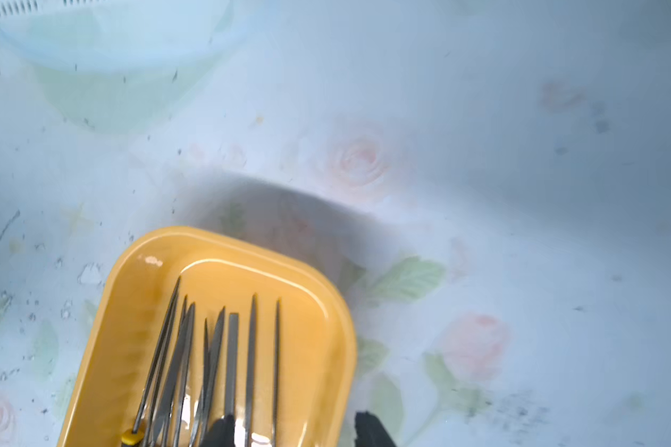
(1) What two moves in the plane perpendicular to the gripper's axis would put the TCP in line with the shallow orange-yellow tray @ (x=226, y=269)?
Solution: left 5.0 cm, then down 7.0 cm
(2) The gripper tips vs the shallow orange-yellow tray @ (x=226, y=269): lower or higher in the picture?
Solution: lower
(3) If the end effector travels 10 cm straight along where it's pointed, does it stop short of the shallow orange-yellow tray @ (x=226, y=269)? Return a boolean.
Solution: true
